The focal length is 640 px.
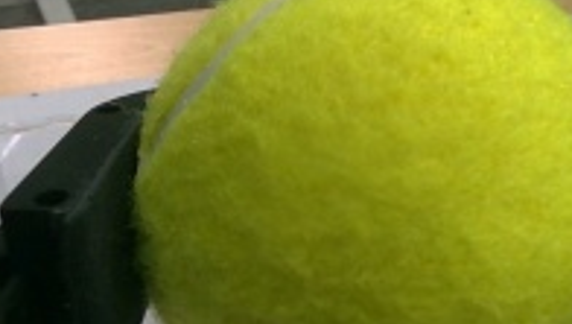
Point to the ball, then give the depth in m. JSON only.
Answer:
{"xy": [392, 197], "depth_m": 0.070}

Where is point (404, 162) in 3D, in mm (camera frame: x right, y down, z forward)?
(13, 0, 70)

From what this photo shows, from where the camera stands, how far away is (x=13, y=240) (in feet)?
0.258

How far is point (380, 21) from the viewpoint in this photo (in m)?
0.073

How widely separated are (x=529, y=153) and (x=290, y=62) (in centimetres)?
2.9

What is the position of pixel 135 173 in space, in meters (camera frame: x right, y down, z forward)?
(-0.022, 0.002, 0.096)

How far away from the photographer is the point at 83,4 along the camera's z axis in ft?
5.730

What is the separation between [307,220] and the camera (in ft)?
0.238

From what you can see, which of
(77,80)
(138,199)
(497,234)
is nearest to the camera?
(497,234)

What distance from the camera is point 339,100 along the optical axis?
0.072 m

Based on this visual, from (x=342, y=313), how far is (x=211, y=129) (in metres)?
0.027

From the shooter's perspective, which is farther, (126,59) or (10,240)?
(126,59)

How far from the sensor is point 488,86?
0.233 feet

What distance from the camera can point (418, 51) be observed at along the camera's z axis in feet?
0.235

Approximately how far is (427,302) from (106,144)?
5.1cm

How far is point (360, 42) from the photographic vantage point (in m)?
0.073

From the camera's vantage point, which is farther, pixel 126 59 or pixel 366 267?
pixel 126 59

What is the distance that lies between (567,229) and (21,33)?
0.447 m
